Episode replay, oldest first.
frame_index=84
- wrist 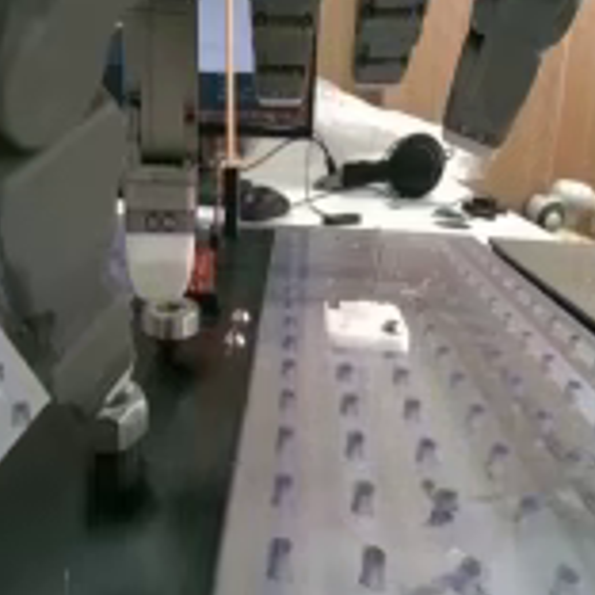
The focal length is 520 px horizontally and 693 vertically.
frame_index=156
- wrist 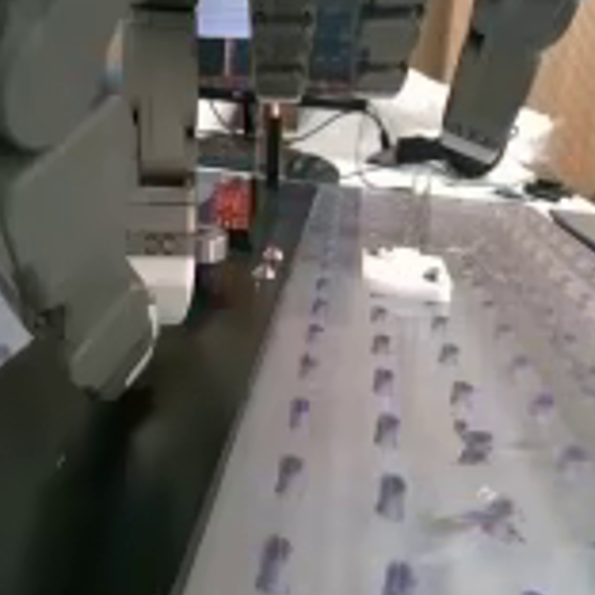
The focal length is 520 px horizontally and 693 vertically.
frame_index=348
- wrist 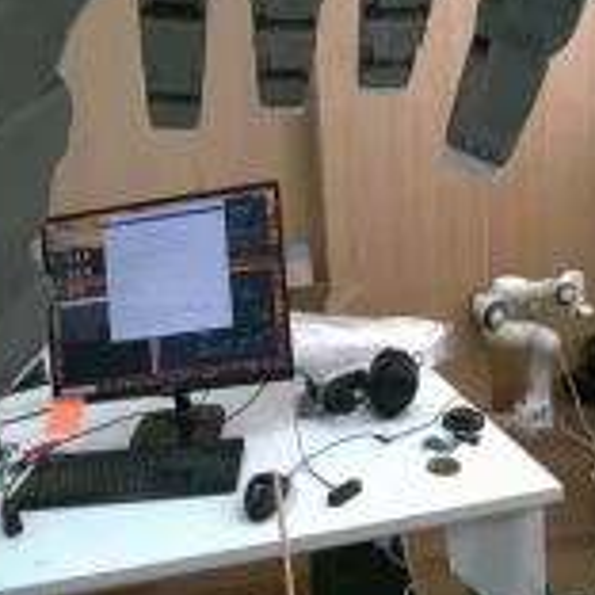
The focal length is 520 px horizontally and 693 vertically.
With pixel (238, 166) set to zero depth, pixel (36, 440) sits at -150 cm.
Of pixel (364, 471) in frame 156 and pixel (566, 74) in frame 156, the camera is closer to pixel (364, 471) in frame 156.
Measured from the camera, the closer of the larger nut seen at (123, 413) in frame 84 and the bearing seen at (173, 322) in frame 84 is the larger nut.
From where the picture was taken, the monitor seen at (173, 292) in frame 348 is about 113 cm away.
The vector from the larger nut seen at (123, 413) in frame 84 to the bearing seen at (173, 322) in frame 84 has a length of 7 cm.
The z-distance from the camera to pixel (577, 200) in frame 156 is 90 cm.
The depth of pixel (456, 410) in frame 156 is 16 cm.
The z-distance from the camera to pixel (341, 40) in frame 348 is 245 cm.
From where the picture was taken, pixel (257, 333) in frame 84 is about 24 cm away.
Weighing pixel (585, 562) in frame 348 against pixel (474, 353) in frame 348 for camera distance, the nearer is pixel (585, 562) in frame 348.
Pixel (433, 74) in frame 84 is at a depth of 240 cm.
